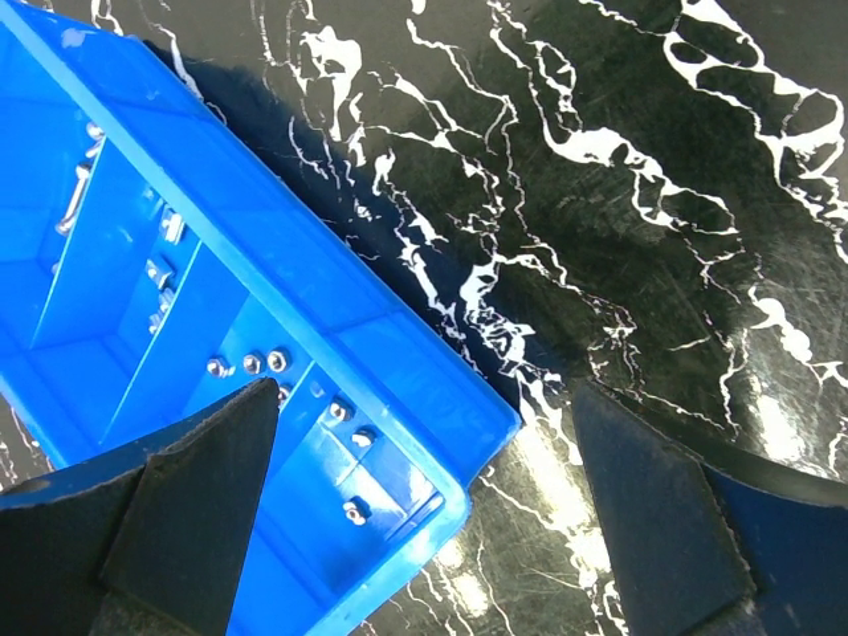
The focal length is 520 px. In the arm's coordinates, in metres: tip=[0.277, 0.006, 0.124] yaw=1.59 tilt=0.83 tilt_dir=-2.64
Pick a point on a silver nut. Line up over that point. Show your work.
Silver nut: pixel (252, 363)
Where the gripper would land: (531, 331)
Gap right in the image ≈ -0.172 m
Gap up in the image ≈ -0.031 m
Image right, in the arm's axes = (cos(yaw), sin(yaw)) = (cos(1.59), sin(1.59)) = (-0.019, 1.000)
Image up, in the arm's axes = (-sin(yaw), cos(yaw)) = (-1.000, -0.019)
Move = gap right × image right + gap up × image up = -0.172 × (-0.019, 1.000) + (-0.031) × (-1.000, -0.019) = (0.034, -0.171) m
Target = tip + move = (0.277, 0.006) + (0.034, -0.171) = (0.311, -0.165) m
Distance to move = √(0.034² + (-0.171)²) = 0.174 m
Already lined up (within 0.02 m)? 0.174 ≥ 0.02, so no
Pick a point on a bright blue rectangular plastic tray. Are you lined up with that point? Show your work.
Bright blue rectangular plastic tray: pixel (260, 278)
Where the gripper would land: (531, 331)
Gap right in the image ≈ -0.084 m
Gap up in the image ≈ 0.029 m
Image right, in the arm's axes = (cos(yaw), sin(yaw)) = (cos(1.59), sin(1.59)) = (-0.019, 1.000)
Image up, in the arm's axes = (-sin(yaw), cos(yaw)) = (-1.000, -0.019)
Move = gap right × image right + gap up × image up = -0.084 × (-0.019, 1.000) + 0.029 × (-1.000, -0.019) = (-0.027, -0.085) m
Target = tip + move = (0.277, 0.006) + (-0.027, -0.085) = (0.250, -0.079) m
Distance to move = √((-0.027)² + (-0.085)²) = 0.089 m
Lined up (within 0.02 m)? 0.089 ≥ 0.02, so no
